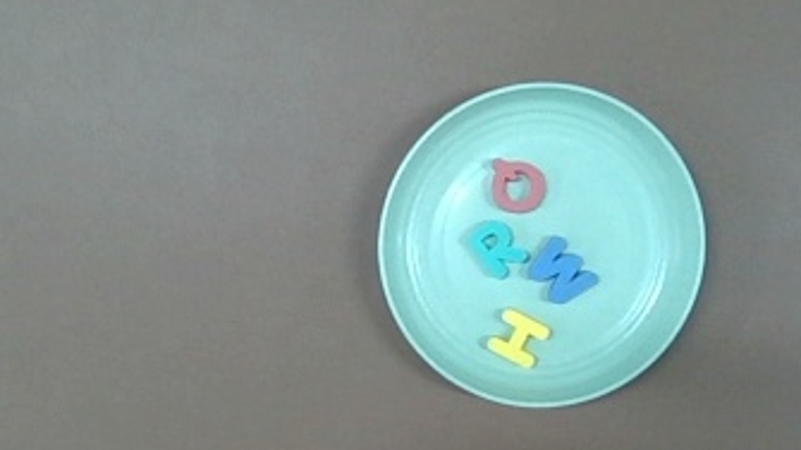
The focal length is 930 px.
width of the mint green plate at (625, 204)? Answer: About 19.9 centimeters
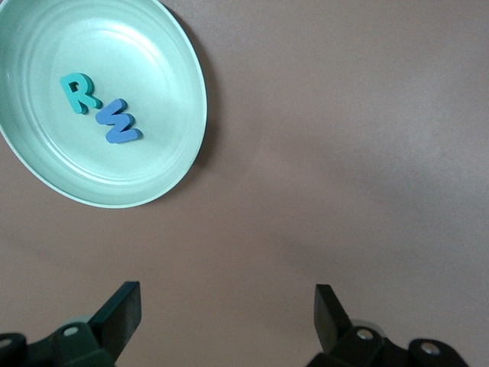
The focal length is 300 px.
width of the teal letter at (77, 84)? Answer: About 2.5 centimeters
